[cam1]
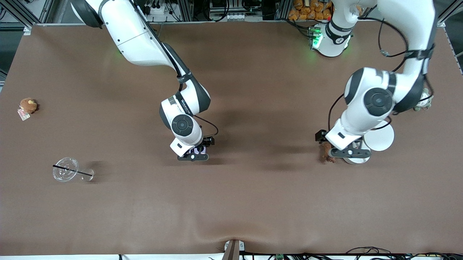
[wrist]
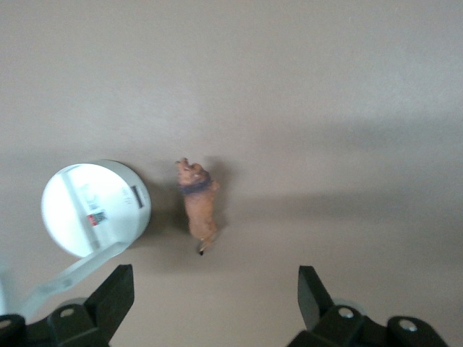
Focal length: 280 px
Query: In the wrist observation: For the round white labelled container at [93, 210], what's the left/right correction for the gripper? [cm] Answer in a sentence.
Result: The arm's lateral step to align the jaws with the round white labelled container at [93, 210] is 14.8 centimeters to the left.
